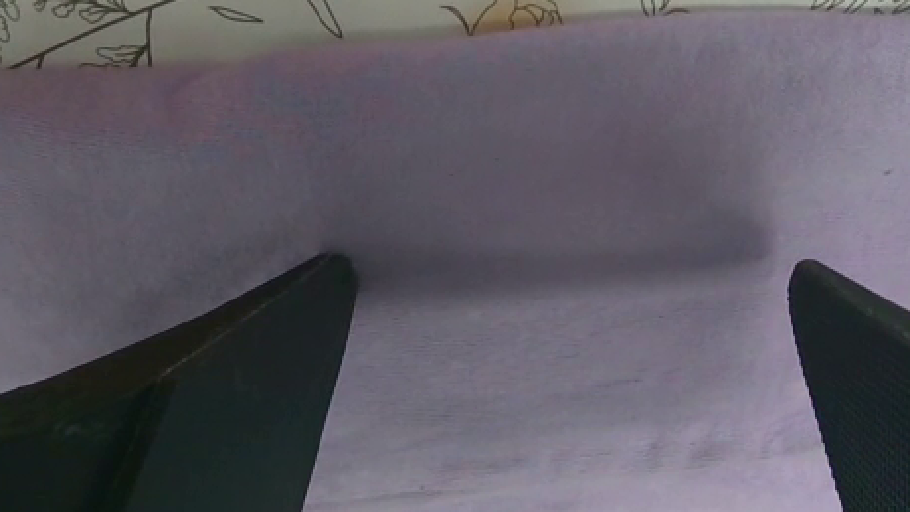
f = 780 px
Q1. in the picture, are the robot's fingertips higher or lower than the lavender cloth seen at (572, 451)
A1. Higher

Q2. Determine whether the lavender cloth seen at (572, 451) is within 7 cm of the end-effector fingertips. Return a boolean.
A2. True

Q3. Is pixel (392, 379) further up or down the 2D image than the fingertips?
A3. Down

